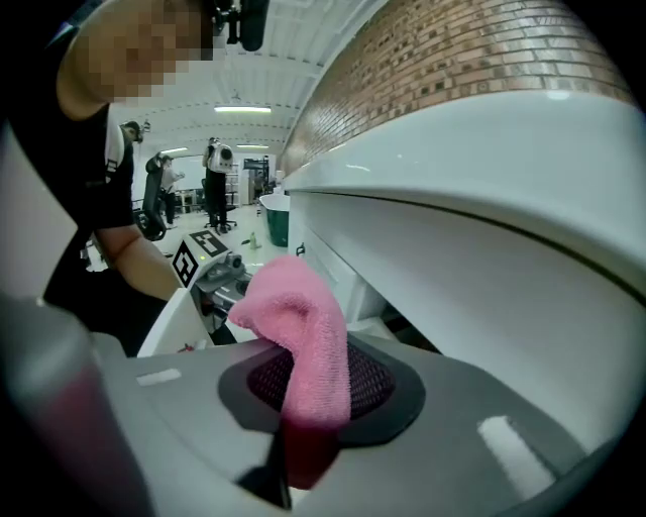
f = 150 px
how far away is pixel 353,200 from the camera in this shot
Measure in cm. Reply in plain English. In camera coordinates, pixel 353,200 has a depth of 18.4 cm.
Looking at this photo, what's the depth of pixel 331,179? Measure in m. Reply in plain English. The range from the camera to pixel 331,179 is 0.153 m.
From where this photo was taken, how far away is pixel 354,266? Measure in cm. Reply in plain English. Pixel 354,266 appears at a camera distance of 19.3 cm.
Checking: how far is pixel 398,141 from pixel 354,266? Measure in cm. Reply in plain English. The real-world distance between pixel 398,141 and pixel 354,266 is approximately 14.7 cm.
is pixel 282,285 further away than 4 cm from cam yes
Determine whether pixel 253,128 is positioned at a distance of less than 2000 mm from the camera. no
